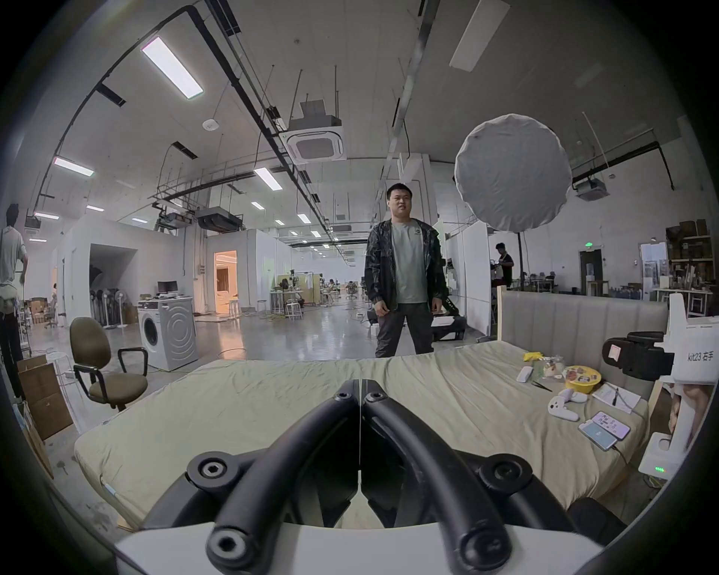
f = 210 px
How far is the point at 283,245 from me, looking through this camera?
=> about 7.718 m
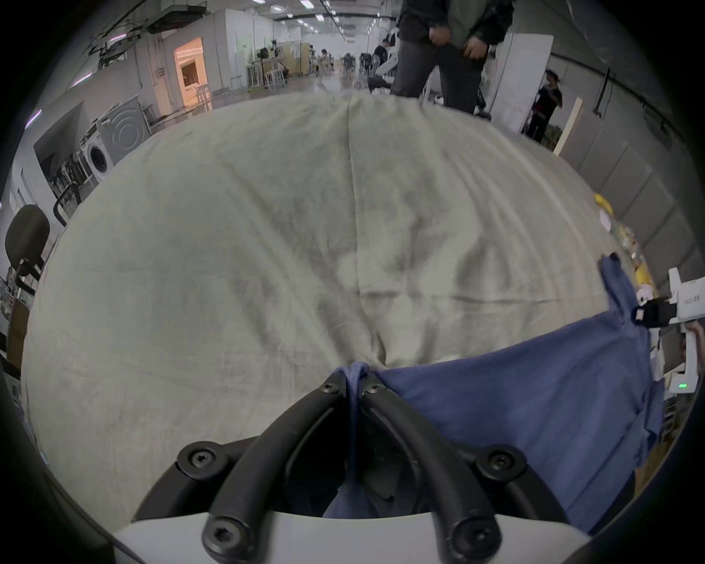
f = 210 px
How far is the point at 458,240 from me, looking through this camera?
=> about 0.161 m
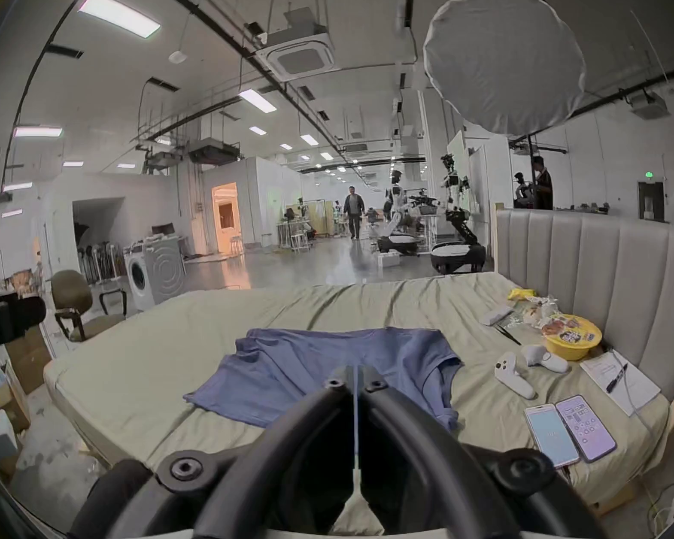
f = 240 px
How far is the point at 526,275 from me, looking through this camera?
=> about 0.833 m
